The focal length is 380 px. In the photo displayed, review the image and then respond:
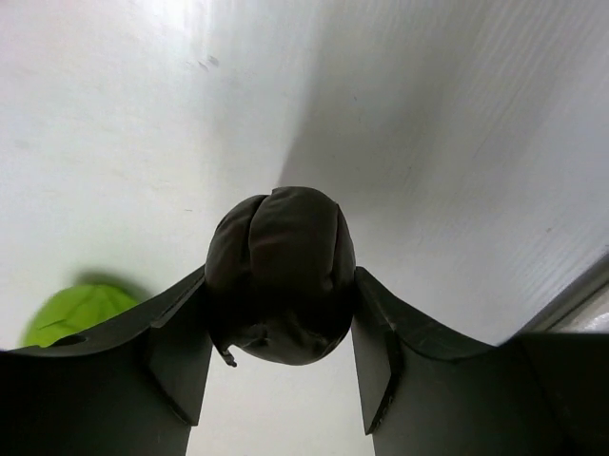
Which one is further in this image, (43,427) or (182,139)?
(182,139)

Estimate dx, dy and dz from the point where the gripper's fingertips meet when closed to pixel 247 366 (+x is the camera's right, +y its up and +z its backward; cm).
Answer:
(-3.5, -9.2, -15.2)

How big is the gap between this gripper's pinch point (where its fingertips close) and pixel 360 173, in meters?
0.064

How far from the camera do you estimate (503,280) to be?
21.7 centimetres

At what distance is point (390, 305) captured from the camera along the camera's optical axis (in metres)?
0.100

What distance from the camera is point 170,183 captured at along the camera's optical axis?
192 millimetres

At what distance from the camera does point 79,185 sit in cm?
19.7

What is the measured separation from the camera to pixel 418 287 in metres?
0.226

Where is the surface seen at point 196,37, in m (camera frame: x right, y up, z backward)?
(-0.040, 0.076, -0.145)

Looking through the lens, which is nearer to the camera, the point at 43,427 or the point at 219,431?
the point at 43,427

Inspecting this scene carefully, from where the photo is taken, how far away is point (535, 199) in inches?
7.07

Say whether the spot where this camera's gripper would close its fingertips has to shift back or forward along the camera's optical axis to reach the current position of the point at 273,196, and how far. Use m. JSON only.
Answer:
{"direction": "back", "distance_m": 0.021}

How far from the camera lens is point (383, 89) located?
153 mm

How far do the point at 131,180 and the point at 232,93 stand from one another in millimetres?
74

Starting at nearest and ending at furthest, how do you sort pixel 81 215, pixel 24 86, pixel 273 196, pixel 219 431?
1. pixel 273 196
2. pixel 24 86
3. pixel 81 215
4. pixel 219 431

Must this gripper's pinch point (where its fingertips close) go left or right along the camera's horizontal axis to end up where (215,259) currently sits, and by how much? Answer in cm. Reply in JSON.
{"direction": "left", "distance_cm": 2.1}

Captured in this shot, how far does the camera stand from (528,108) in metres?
0.153

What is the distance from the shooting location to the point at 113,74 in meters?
0.157

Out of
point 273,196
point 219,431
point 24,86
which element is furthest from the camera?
point 219,431

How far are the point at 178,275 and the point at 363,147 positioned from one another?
0.142 m

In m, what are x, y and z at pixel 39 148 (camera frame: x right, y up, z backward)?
(-0.129, 0.042, -0.185)

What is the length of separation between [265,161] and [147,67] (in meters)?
0.063

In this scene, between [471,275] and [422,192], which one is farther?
[471,275]

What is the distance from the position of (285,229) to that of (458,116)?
9.7 centimetres

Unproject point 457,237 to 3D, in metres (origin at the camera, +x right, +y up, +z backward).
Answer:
(0.085, -0.003, -0.199)

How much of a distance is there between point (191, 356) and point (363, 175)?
114mm

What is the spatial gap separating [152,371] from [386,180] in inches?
5.37
